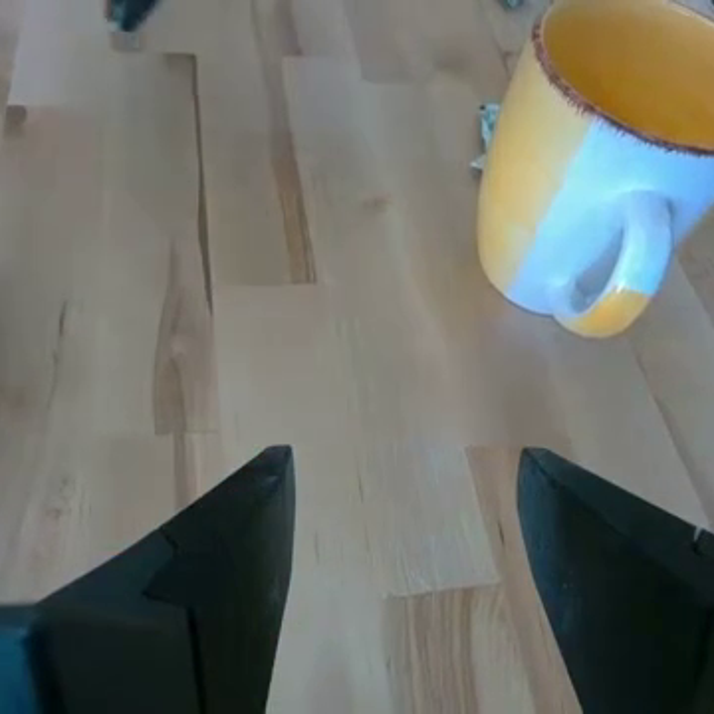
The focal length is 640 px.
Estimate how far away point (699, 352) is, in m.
0.280
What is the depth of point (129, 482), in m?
0.213
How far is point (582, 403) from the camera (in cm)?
25.7
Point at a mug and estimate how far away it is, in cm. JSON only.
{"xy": [647, 102], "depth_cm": 25.0}
